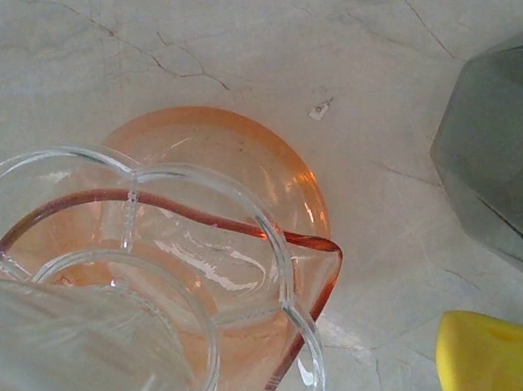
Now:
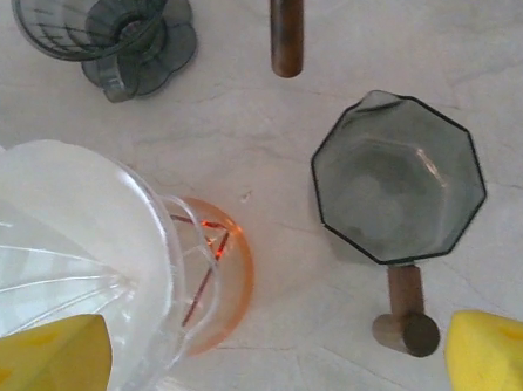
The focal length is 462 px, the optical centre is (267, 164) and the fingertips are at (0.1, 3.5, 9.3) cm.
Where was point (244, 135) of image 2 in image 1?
out of view
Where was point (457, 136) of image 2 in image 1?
out of view
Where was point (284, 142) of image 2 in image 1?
[403, 11]
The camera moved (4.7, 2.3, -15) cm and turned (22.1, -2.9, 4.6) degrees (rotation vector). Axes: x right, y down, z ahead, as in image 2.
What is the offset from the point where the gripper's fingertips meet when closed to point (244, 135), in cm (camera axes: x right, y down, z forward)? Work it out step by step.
In image 1: out of view, so can't triangulate
Depth ≈ 33.7 cm
Right of the camera = (x − centre x) × depth ÷ focal length = (244 − 267) × 33.7 ÷ 462 = -1.7 cm
Down from the camera = (y − centre y) × depth ÷ focal length = (135 − 164) × 33.7 ÷ 462 = -2.1 cm
From the fingertips = (right, down, depth) − fingertips = (-1.7, -2.1, 33.7) − (0.1, 3.5, 9.3) = (-1.8, -5.6, 24.4) cm
Between the fingers? no
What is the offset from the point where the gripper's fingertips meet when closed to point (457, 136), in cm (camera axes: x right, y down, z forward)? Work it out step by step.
In image 1: out of view, so can't triangulate
Depth ≈ 22.4 cm
Right of the camera = (x − centre x) × depth ÷ focal length = (457 − 267) × 22.4 ÷ 462 = 9.2 cm
Down from the camera = (y − centre y) × depth ÷ focal length = (136 − 164) × 22.4 ÷ 462 = -1.4 cm
From the fingertips = (right, down, depth) − fingertips = (9.2, -1.4, 22.4) − (0.1, 3.5, 9.3) = (9.1, -4.9, 13.1) cm
Between the fingers? no
